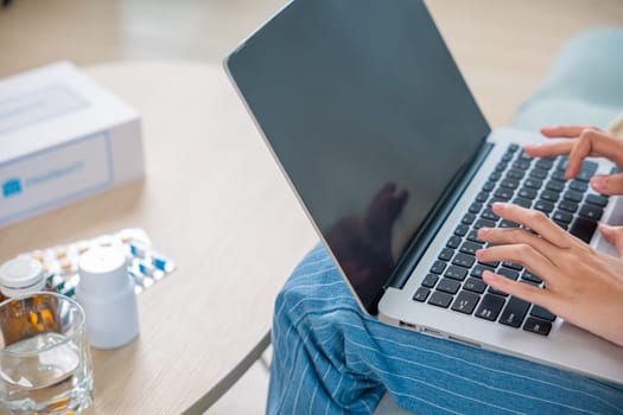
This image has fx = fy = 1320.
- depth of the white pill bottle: 1.21 m
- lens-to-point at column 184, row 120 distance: 1.62 m
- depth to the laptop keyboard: 1.28 m
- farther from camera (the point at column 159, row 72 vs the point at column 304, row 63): the point at column 159, row 72
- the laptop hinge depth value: 1.32 m
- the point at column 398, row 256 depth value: 1.25 m
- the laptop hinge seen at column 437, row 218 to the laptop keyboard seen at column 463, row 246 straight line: 0.06 m
